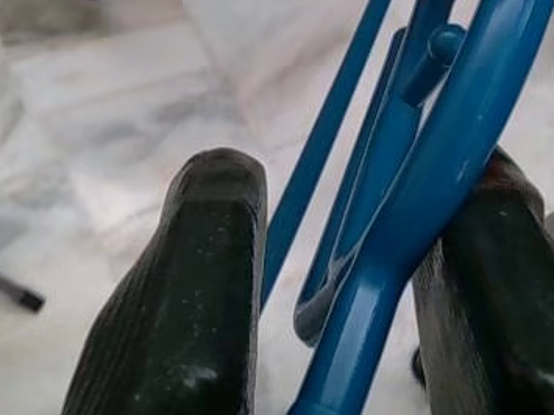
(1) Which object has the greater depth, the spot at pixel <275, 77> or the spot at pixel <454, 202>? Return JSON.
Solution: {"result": "spot at pixel <275, 77>"}
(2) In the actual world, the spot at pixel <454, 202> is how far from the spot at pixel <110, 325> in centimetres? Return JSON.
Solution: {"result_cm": 4.0}
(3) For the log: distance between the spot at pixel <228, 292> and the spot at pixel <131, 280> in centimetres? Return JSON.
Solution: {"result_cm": 1.2}
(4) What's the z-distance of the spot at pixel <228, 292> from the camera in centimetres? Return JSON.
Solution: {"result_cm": 6.5}
